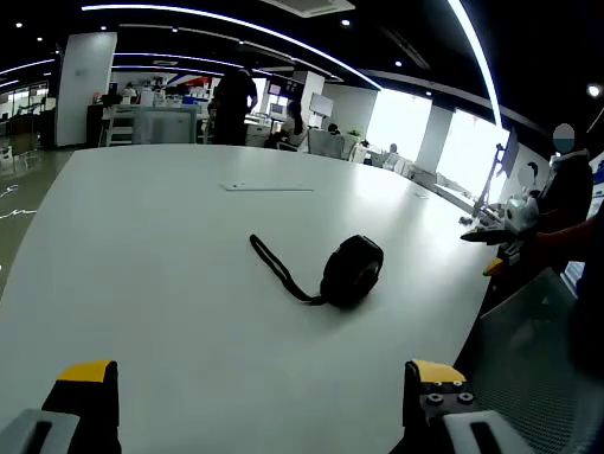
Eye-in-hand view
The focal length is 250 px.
The 3D distance between the surface at (263, 146) and the surface at (103, 181) comes to 130.2 inches.
For the surface at (413, 152) versus the surface at (263, 146), closer to the camera is the surface at (263, 146).
Measured from the camera, the surface at (146, 87) is 184.0 inches away.
